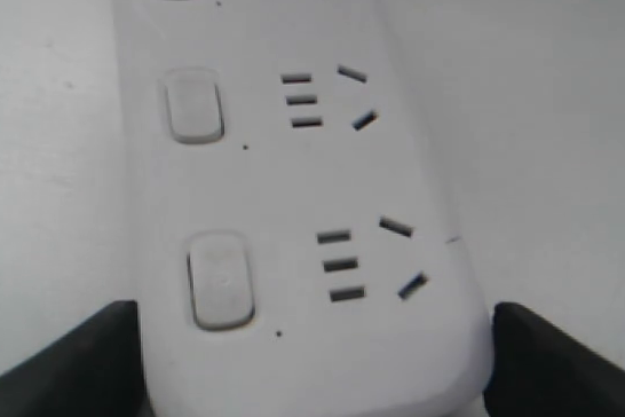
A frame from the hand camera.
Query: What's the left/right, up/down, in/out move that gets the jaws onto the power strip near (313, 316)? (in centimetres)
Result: 0.2 centimeters to the left; 1.5 centimeters up; 0.5 centimeters back.
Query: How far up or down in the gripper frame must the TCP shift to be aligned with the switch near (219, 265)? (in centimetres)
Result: 2.4 centimeters up.
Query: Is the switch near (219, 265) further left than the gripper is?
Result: Yes.
